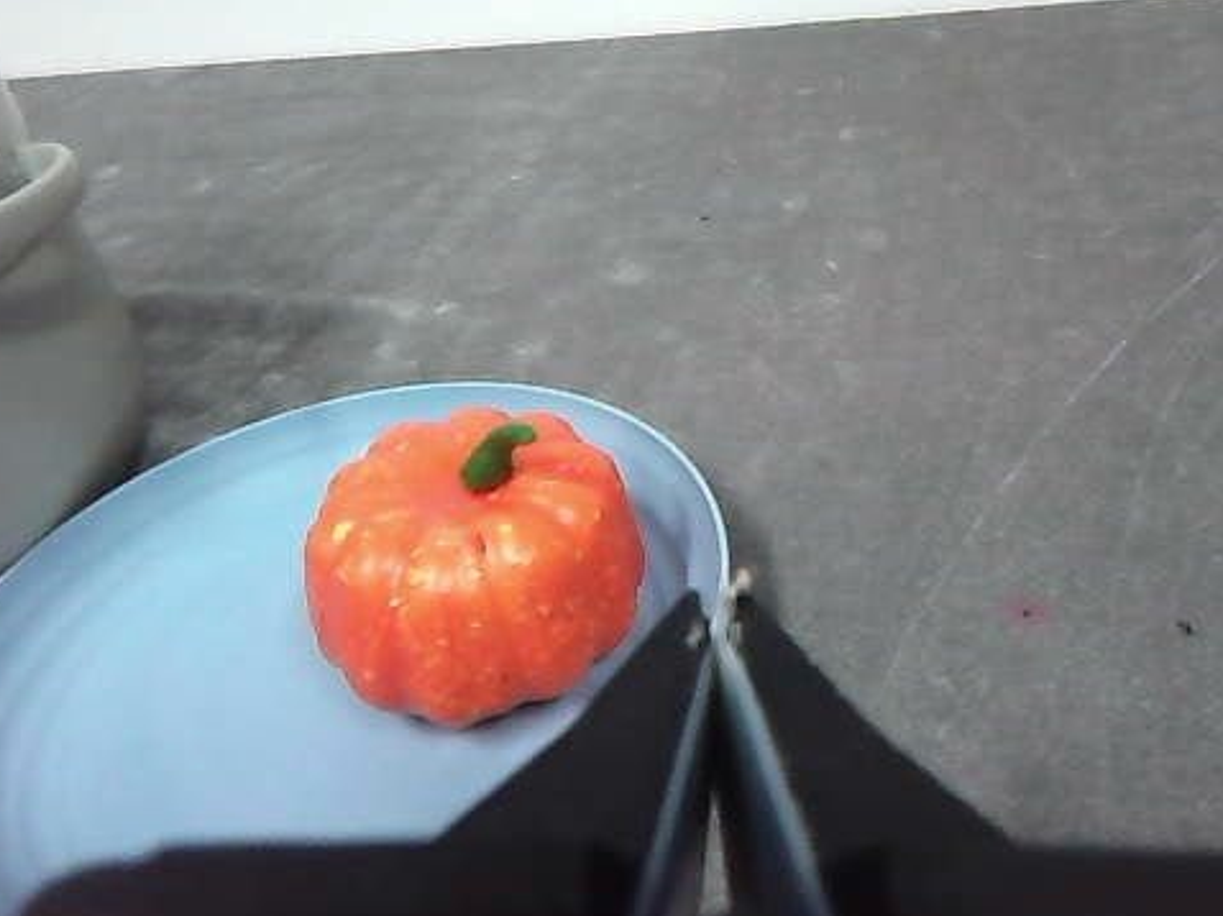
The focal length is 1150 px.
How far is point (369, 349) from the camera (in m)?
0.457
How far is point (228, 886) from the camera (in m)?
0.055
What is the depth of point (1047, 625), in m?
0.293
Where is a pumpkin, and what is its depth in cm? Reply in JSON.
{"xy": [474, 569], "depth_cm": 25.6}
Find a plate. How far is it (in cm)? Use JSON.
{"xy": [159, 661], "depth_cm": 31.5}
